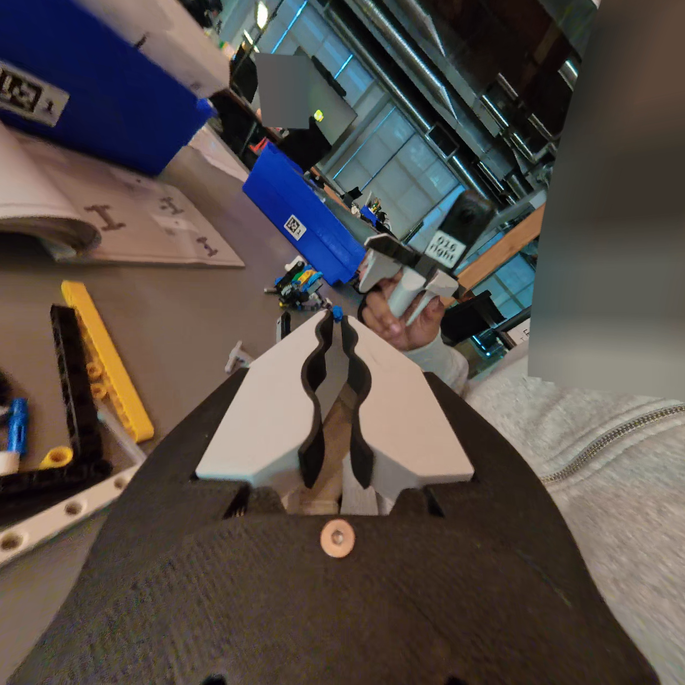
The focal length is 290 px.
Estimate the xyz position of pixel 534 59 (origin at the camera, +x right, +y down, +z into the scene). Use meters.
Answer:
(2.037, -3.000, 3.042)

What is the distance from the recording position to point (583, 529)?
0.168 meters

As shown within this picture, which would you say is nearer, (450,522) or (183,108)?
(450,522)

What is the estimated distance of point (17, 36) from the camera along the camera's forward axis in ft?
0.580

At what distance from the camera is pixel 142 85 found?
24.2 cm

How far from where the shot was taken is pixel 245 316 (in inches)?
11.30

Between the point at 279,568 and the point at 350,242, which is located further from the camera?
the point at 350,242

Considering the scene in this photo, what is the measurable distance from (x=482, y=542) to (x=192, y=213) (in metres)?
0.397

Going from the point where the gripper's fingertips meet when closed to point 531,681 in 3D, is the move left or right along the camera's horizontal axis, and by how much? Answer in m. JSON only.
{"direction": "right", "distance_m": 0.024}

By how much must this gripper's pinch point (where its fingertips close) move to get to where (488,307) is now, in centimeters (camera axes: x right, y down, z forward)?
(87.0, -19.7, 155.6)

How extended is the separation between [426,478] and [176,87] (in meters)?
0.368

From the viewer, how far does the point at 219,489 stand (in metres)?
0.061

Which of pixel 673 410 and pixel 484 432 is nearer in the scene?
pixel 484 432

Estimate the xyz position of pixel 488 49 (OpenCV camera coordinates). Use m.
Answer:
(1.761, -3.542, 3.474)

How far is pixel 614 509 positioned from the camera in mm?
166

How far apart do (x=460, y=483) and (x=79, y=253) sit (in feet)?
0.774

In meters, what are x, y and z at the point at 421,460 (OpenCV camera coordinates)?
(0.019, 0.028, 0.067)

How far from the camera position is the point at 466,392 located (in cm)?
35.2

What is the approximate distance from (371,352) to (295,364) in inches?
1.08

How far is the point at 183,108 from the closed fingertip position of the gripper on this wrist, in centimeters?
29.4

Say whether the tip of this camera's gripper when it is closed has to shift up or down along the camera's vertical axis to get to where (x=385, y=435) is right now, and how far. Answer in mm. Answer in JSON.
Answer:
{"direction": "down", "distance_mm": 38}

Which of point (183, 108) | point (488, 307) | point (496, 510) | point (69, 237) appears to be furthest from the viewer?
point (488, 307)

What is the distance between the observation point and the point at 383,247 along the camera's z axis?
9.74 inches

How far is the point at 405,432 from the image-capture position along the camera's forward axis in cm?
7.4

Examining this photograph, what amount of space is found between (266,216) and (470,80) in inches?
188.62

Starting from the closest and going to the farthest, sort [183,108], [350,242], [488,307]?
[183,108], [350,242], [488,307]

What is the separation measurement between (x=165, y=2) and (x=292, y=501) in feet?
1.250
